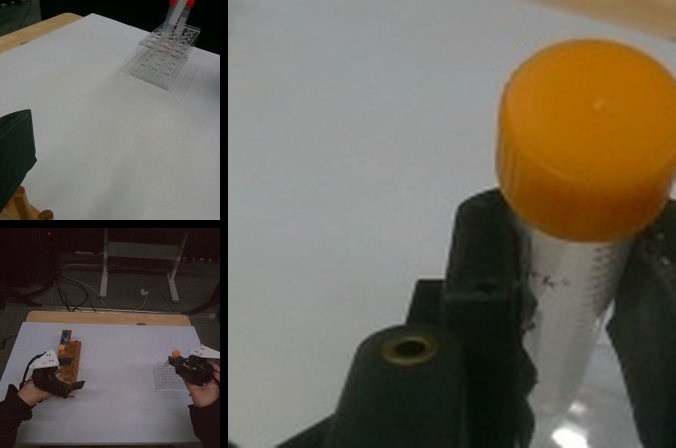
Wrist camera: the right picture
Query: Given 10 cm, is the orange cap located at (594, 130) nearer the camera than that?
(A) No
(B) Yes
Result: (B)
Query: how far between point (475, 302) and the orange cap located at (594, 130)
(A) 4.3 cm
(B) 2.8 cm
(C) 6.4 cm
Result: (B)
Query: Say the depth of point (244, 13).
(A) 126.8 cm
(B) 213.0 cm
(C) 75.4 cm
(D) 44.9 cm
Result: (D)
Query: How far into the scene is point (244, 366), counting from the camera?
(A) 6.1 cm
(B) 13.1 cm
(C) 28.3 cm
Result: (C)
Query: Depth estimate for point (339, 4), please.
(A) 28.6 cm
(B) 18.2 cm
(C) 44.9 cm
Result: (C)
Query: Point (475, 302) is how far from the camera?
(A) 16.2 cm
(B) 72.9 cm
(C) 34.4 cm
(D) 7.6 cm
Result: (D)
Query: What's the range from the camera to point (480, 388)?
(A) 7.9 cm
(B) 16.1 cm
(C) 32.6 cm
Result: (A)
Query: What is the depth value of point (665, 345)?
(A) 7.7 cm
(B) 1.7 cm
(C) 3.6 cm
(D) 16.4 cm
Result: (A)
